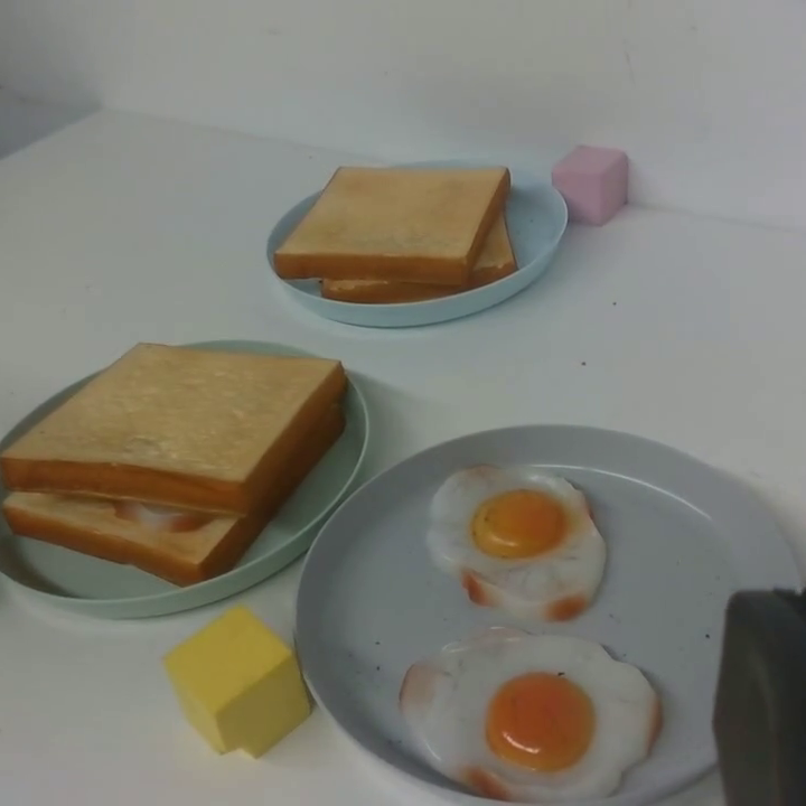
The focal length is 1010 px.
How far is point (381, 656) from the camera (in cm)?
39.3
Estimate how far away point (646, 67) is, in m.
0.604
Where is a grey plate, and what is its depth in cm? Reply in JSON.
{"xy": [687, 527], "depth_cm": 42.3}
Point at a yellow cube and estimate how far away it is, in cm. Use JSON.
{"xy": [234, 673], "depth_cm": 35.6}
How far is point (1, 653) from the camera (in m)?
0.428
